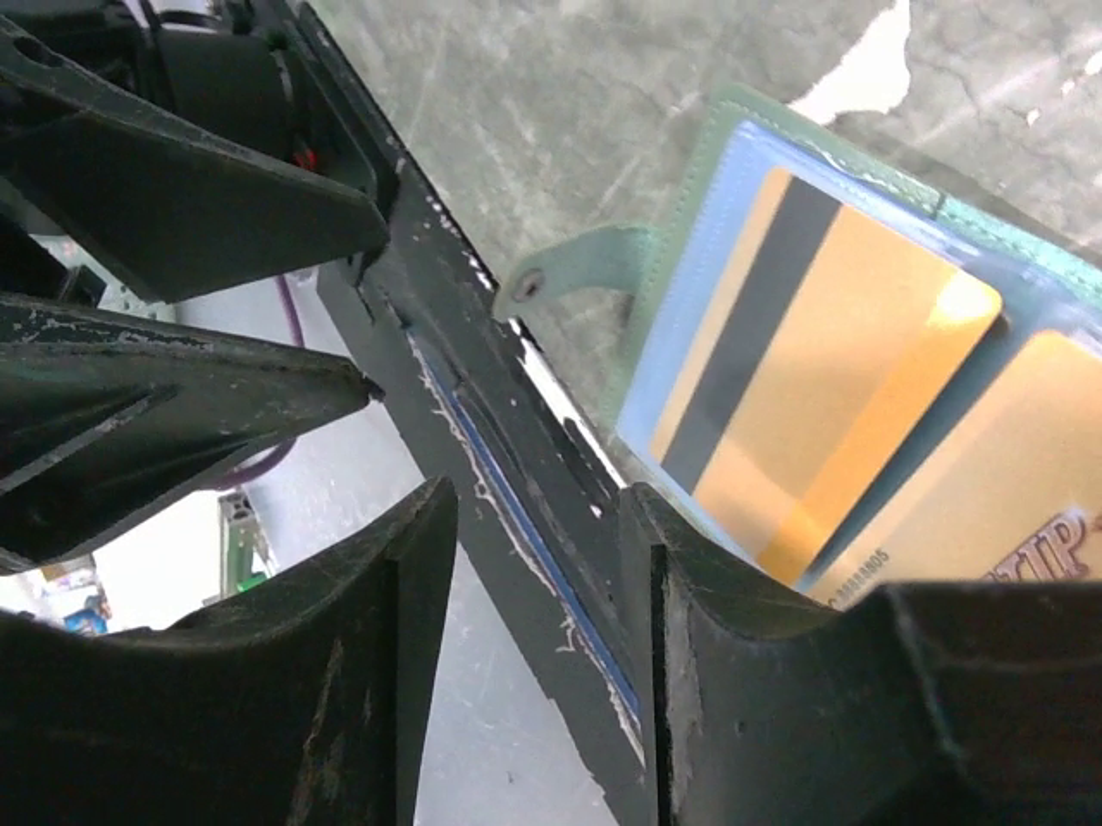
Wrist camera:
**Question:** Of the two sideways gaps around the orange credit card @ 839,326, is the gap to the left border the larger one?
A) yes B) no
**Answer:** A) yes

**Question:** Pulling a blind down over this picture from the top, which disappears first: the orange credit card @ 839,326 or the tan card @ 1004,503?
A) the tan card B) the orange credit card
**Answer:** B) the orange credit card

